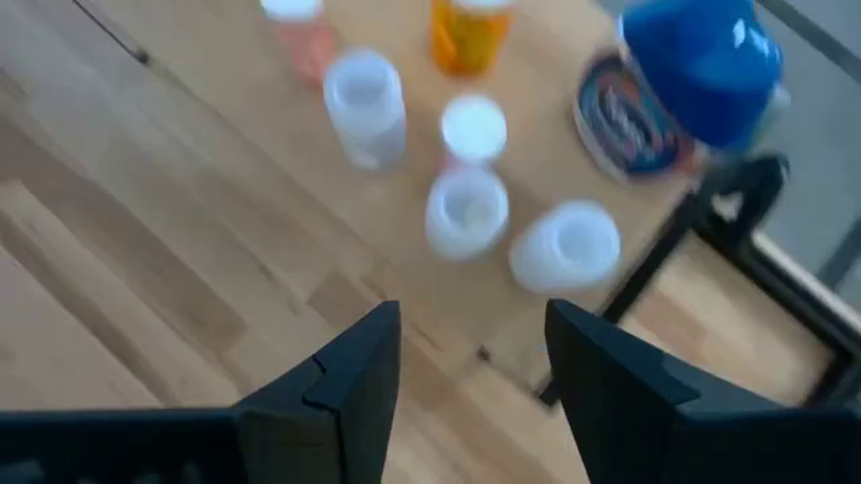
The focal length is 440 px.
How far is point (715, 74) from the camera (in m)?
0.153
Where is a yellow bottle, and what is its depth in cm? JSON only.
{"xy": [471, 20], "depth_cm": 19.4}
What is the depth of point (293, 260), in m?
0.366
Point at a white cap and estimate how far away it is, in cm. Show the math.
Pixel: (474, 118)
Opposite edges: (441, 129), (506, 129)
Span in the image = 506 - 441 = 65 px
Actual span ~ 2.6 cm
Depth = focal length * actual span / span in the image = 440 * 2.6 / 65 = 17.6 cm
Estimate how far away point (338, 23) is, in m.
0.243
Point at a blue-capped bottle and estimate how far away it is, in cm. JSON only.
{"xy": [682, 94], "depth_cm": 16.1}
